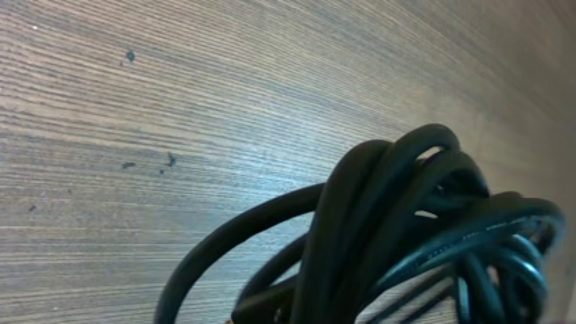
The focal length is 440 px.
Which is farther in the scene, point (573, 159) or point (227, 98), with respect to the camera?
point (573, 159)

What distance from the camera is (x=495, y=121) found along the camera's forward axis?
0.50m

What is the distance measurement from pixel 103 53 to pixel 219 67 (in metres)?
0.07

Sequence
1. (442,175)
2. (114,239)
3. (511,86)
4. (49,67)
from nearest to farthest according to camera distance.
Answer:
(442,175), (49,67), (114,239), (511,86)

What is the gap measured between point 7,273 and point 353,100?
25.4cm

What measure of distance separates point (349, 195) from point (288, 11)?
0.775 ft

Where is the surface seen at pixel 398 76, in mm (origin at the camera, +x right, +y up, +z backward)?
(96, 74, -383)

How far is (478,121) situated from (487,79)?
0.05 metres

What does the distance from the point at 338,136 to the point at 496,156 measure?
0.874 ft

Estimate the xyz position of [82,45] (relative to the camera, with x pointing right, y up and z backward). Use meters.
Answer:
(-0.102, 0.058, -0.228)

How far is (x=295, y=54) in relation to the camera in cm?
31.1

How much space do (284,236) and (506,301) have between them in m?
0.21

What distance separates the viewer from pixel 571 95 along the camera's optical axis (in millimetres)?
632

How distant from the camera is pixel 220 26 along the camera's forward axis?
0.27 meters

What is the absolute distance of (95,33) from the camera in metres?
0.23

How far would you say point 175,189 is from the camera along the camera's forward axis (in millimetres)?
268

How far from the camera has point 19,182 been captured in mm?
218

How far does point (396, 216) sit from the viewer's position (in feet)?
0.31

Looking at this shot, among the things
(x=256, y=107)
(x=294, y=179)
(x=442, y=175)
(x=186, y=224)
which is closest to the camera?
(x=442, y=175)

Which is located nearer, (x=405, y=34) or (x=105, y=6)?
(x=105, y=6)

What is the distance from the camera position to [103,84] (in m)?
0.24

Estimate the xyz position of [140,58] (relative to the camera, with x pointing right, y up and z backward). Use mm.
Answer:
(-79, 55, -247)

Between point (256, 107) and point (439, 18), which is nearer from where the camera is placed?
point (256, 107)
